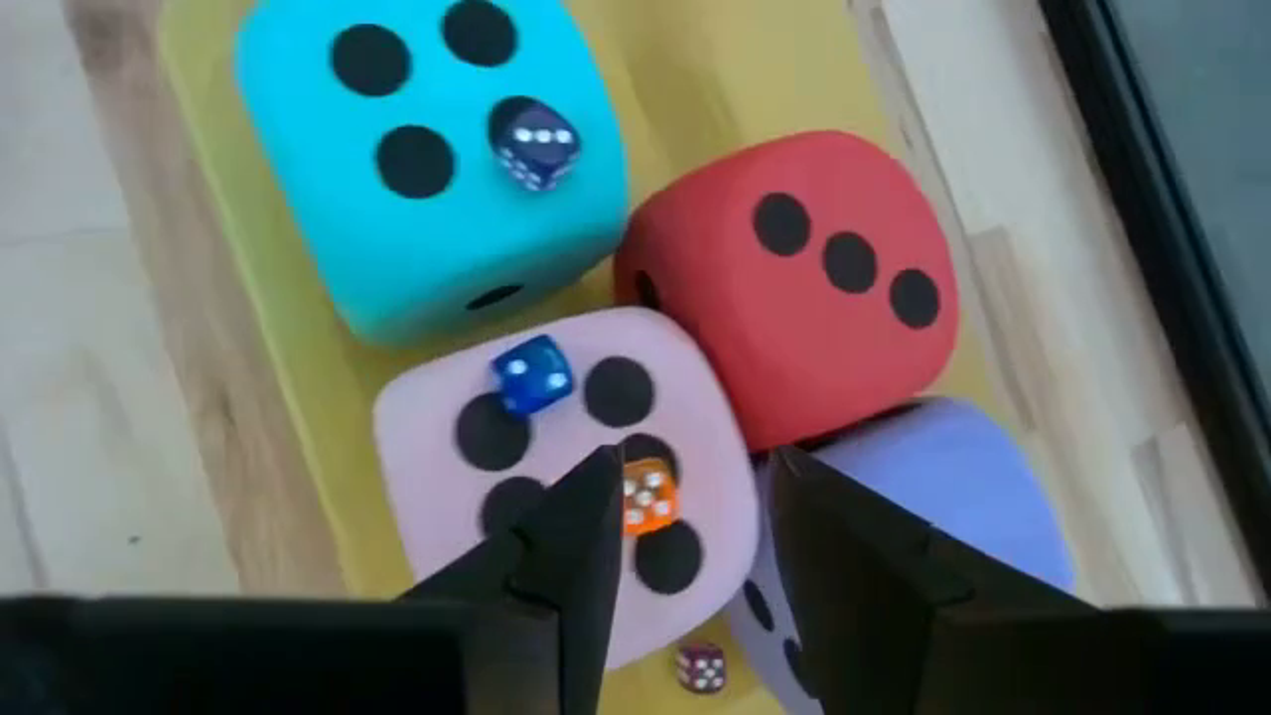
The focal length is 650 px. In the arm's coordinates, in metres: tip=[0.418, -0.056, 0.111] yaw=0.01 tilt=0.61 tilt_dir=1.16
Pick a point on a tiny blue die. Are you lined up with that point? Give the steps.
Tiny blue die: pixel (531, 368)
Where the gripper would land if it went straight down: (656, 475)
Offset right in the picture ≈ -0.026 m
Offset up in the picture ≈ 0.022 m
Picture right, in the arm's axes = (cos(yaw), sin(yaw)) = (cos(0.01), sin(0.01)) = (1.000, 0.010)
Picture up, in the arm's axes = (-sin(yaw), cos(yaw)) = (-0.010, 1.000)
Move = offset right * picture right + offset up * picture up = -0.026 * (1.000, 0.010) + 0.022 * (-0.010, 1.000) = (-0.026, 0.022) m
Target = tip + move = (0.418, -0.056) + (-0.026, 0.022) = (0.392, -0.034) m
Length of the move = sqrt((-0.026)^2 + 0.022^2) = 0.034 m
Lined up (within 0.02 m)? 0.034 >= 0.02, so no
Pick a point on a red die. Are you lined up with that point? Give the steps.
Red die: pixel (783, 249)
Where the gripper would land if it went straight down: (656, 475)
Offset right in the picture ≈ 0.038 m
Offset up in the picture ≈ 0.058 m
Picture right, in the arm's axes = (cos(yaw), sin(yaw)) = (cos(0.01), sin(0.01)) = (1.000, 0.010)
Picture up, in the arm's axes = (-sin(yaw), cos(yaw)) = (-0.010, 1.000)
Move = offset right * picture right + offset up * picture up = 0.038 * (1.000, 0.010) + 0.058 * (-0.010, 1.000) = (0.037, 0.058) m
Target = tip + move = (0.418, -0.056) + (0.037, 0.058) = (0.455, 0.002) m
Length of the move = sqrt(0.037^2 + 0.058^2) = 0.069 m
Lined up (within 0.02 m)? 0.069 >= 0.02, so no
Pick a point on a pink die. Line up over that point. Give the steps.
Pink die: pixel (469, 457)
Where the gripper would land if it went straight down: (656, 475)
Offset right in the picture ≈ -0.037 m
Offset up in the picture ≈ 0.003 m
Picture right, in the arm's axes = (cos(yaw), sin(yaw)) = (cos(0.01), sin(0.01)) = (1.000, 0.010)
Picture up, in the arm's axes = (-sin(yaw), cos(yaw)) = (-0.010, 1.000)
Move = offset right * picture right + offset up * picture up = -0.037 * (1.000, 0.010) + 0.003 * (-0.010, 1.000) = (-0.037, 0.003) m
Target = tip + move = (0.418, -0.056) + (-0.037, 0.003) = (0.381, -0.053) m
Length of the move = sqrt((-0.037)^2 + 0.003^2) = 0.037 m
Lined up before the move (within 0.02 m)? 0.037 >= 0.02, so no
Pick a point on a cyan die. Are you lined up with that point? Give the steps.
Cyan die: pixel (386, 82)
Where the gripper would land if it went straight down: (656, 475)
Offset right in the picture ≈ -0.060 m
Offset up in the picture ≈ 0.086 m
Picture right, in the arm's axes = (cos(yaw), sin(yaw)) = (cos(0.01), sin(0.01)) = (1.000, 0.010)
Picture up, in the arm's axes = (-sin(yaw), cos(yaw)) = (-0.010, 1.000)
Move = offset right * picture right + offset up * picture up = -0.060 * (1.000, 0.010) + 0.086 * (-0.010, 1.000) = (-0.061, 0.085) m
Target = tip + move = (0.418, -0.056) + (-0.061, 0.085) = (0.357, 0.029) m
Length of the move = sqrt((-0.061)^2 + 0.085^2) = 0.105 m
Lined up (within 0.02 m)? 0.105 >= 0.02, so no
